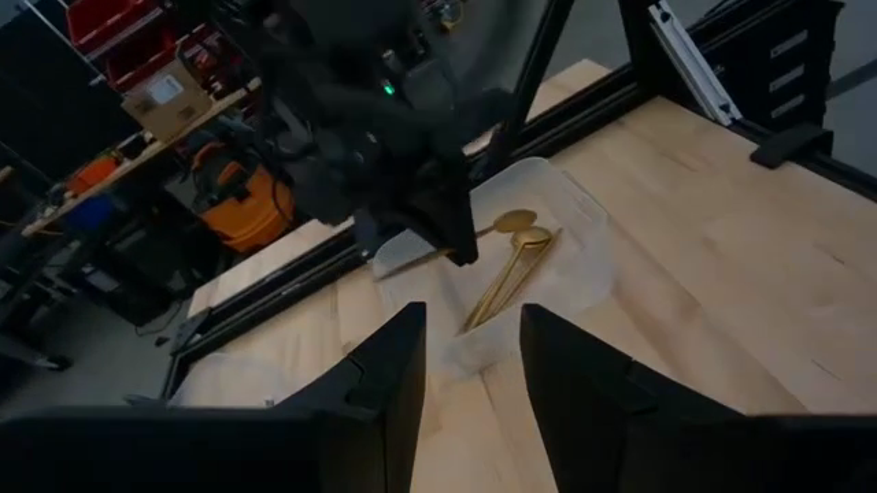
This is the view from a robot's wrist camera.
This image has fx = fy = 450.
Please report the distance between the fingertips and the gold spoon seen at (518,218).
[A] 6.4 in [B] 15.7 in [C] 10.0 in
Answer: B
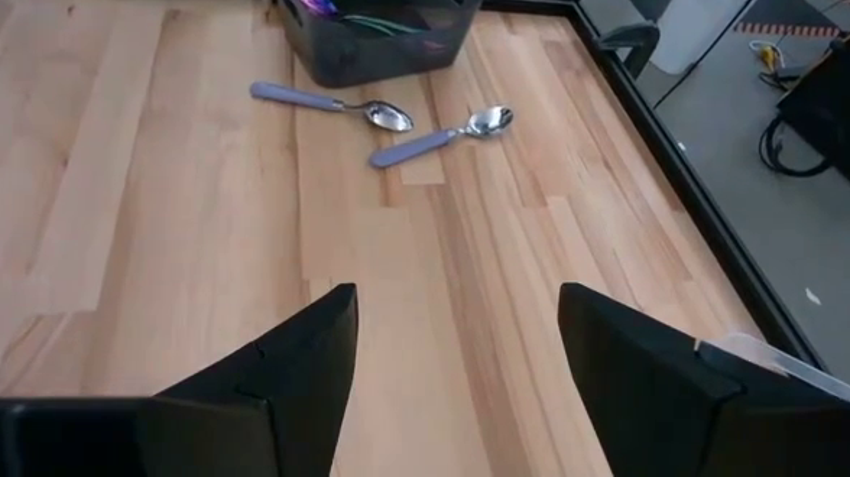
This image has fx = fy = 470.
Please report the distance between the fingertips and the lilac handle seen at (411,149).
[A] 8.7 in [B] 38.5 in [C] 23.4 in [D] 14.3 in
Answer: D
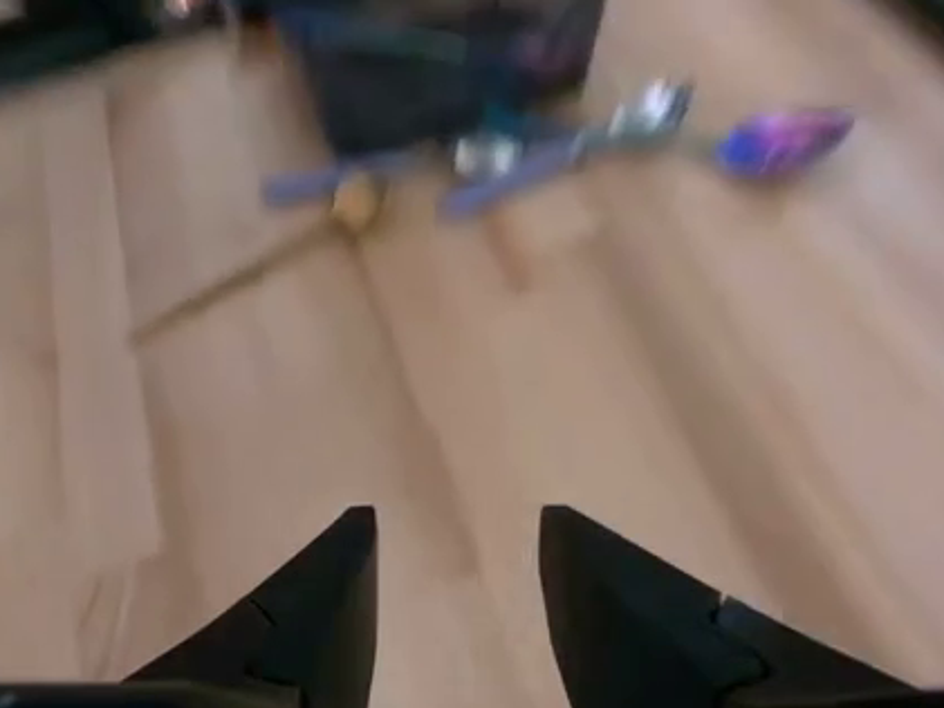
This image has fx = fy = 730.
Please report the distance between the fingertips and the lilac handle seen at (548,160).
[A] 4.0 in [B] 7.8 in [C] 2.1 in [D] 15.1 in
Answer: D
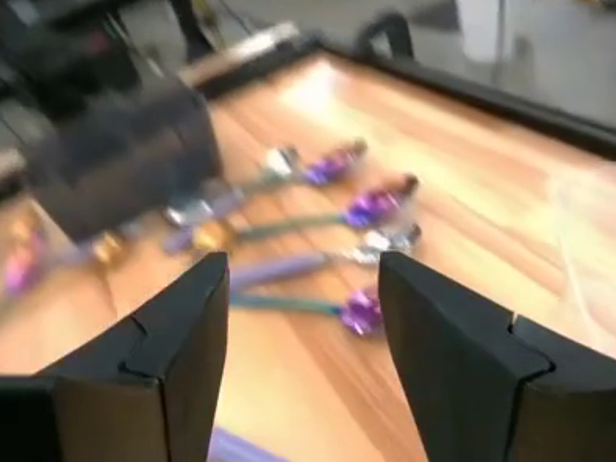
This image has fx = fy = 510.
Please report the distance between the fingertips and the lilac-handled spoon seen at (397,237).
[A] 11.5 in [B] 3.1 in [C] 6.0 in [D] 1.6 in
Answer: A
